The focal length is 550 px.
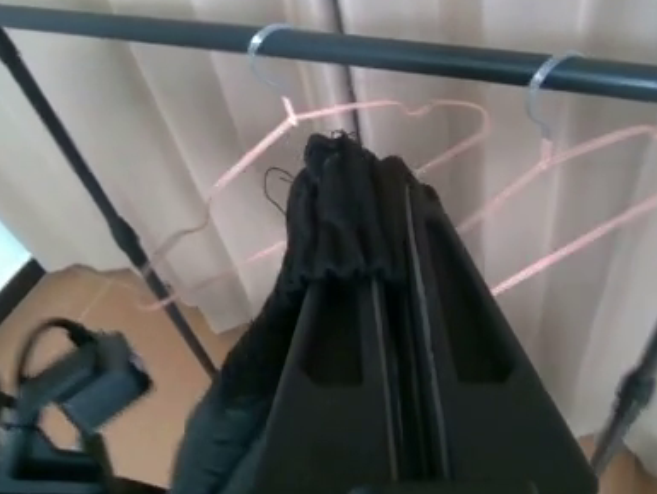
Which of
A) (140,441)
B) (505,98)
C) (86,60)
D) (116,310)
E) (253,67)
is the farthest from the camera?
(116,310)

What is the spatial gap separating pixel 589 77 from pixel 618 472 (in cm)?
124.3

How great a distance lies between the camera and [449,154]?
770mm

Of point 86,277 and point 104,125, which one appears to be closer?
point 104,125

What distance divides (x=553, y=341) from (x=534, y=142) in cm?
48.0

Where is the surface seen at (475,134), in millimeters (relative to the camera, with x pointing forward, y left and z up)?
(747, -200, 153)

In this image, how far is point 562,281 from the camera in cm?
91.8

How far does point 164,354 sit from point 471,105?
133.1cm

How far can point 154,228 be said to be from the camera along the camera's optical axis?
4.535ft

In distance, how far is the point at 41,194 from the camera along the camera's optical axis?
1590 millimetres

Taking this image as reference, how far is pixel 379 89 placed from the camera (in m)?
0.736

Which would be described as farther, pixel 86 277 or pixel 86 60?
pixel 86 277

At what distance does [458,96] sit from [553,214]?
267mm

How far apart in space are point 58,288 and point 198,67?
1.378 m

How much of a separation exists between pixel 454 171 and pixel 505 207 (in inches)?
3.64

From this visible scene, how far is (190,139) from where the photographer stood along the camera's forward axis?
102.2 cm

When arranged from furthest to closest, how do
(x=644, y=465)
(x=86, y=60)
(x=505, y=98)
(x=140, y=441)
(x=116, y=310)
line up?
1. (x=116, y=310)
2. (x=140, y=441)
3. (x=644, y=465)
4. (x=86, y=60)
5. (x=505, y=98)

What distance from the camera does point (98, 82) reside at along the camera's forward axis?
3.424 ft

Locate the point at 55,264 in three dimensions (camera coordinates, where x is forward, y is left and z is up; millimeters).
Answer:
(1935, 931, -57)

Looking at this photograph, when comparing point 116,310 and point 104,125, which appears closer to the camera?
point 104,125

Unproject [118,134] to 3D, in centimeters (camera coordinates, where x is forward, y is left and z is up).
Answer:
(114.2, 42.5, 23.0)

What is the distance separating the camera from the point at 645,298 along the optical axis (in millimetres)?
858

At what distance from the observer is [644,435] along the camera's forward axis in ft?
3.818
